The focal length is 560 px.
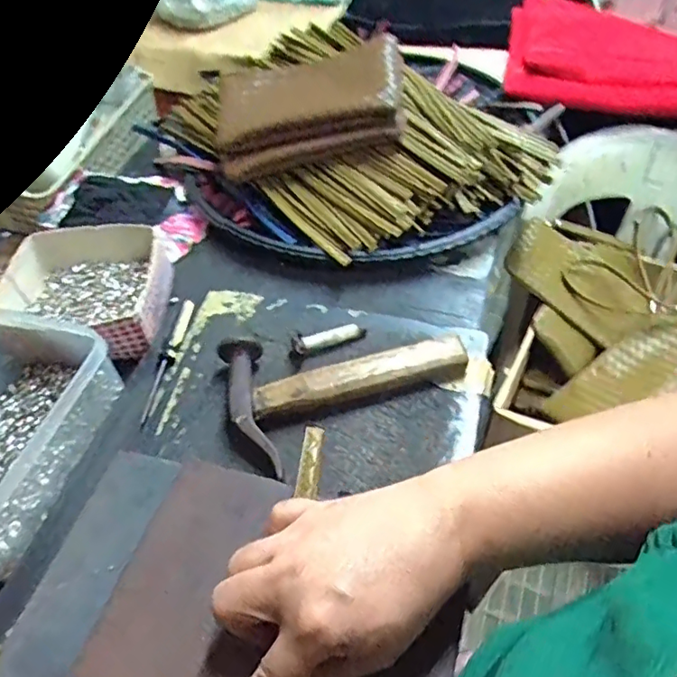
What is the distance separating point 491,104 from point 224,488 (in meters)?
0.63

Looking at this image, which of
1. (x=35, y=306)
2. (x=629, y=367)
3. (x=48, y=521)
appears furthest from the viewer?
(x=629, y=367)

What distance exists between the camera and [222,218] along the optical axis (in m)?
0.63

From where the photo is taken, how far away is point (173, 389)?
48.2 centimetres

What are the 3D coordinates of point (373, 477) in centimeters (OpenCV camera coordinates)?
(2.6, 10.5, 42.3)

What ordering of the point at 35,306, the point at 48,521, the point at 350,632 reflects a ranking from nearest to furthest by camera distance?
the point at 350,632, the point at 48,521, the point at 35,306

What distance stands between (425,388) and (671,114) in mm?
587

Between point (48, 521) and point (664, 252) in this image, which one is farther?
point (664, 252)

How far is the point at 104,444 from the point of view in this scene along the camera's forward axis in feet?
1.51

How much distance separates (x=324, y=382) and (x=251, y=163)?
0.29 meters

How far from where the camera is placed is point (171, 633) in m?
0.28

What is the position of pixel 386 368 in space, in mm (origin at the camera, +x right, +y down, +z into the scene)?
(39, 25, 453)

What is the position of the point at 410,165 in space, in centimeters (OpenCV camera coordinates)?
(7.6, -18.3, 58.8)

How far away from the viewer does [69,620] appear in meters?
0.30

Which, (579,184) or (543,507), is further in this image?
(579,184)

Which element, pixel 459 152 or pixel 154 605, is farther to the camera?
pixel 459 152

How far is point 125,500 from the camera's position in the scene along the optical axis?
349mm

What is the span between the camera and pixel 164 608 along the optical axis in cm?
28.6

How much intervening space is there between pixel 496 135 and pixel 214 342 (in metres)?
0.38

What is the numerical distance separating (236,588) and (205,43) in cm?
100.7

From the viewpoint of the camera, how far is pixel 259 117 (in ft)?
1.97

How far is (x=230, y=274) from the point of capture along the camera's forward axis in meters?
0.61

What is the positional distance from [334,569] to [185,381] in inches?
11.31
